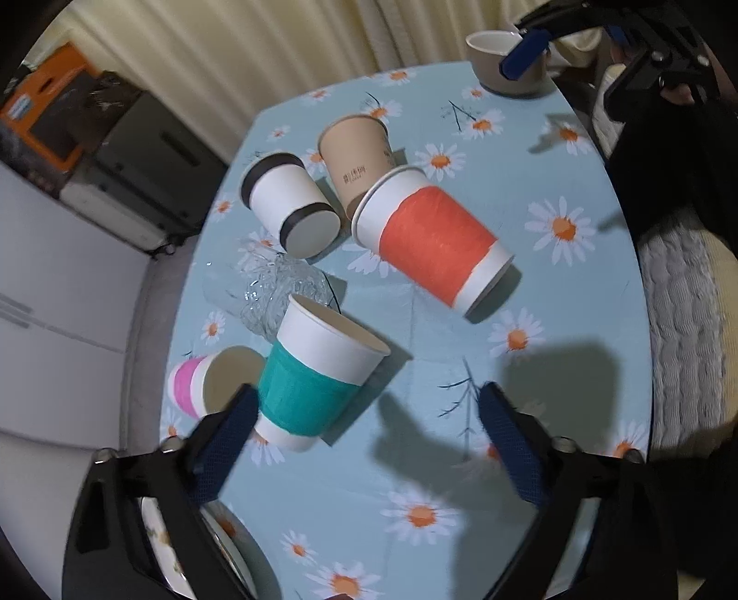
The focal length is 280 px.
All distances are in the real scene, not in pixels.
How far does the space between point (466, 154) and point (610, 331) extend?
208 mm

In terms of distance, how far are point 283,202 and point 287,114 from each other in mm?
298

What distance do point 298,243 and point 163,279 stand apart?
127.9 centimetres

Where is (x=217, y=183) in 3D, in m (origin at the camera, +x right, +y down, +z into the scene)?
(-0.624, -0.513, 0.960)

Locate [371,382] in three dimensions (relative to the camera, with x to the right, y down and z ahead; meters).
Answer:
(0.000, 0.055, 0.207)

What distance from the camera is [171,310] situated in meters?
0.996

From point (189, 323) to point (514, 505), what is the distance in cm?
37.7

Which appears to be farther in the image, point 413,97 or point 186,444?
point 413,97

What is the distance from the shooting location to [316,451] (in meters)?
0.203

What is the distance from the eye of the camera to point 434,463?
17.4cm

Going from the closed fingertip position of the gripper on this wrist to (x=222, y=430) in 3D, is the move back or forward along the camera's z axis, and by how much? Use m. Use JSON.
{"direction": "back", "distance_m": 0.052}

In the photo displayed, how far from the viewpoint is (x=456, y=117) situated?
26.2 cm

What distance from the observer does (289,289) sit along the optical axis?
0.644 ft

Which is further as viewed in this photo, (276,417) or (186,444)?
(276,417)

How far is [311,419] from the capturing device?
6.48 inches

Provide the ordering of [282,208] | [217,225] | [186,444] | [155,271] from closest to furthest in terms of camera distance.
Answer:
[186,444] → [282,208] → [217,225] → [155,271]

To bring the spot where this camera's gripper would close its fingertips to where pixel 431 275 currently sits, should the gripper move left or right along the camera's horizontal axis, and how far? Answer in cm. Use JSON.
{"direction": "right", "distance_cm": 3.7}

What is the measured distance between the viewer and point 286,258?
0.684ft

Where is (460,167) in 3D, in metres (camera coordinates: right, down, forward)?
(0.085, -0.135, 0.239)

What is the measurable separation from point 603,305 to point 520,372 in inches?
3.42

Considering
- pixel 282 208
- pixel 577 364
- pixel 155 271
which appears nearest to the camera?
pixel 577 364

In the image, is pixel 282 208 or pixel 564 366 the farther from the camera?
pixel 282 208

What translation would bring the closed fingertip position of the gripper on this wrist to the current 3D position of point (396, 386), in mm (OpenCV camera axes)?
(19, 21, 69)

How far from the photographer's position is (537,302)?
0.183m

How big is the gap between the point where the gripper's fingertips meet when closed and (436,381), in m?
0.078

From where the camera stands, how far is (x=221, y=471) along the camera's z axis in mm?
73

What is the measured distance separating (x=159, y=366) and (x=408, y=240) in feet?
3.999
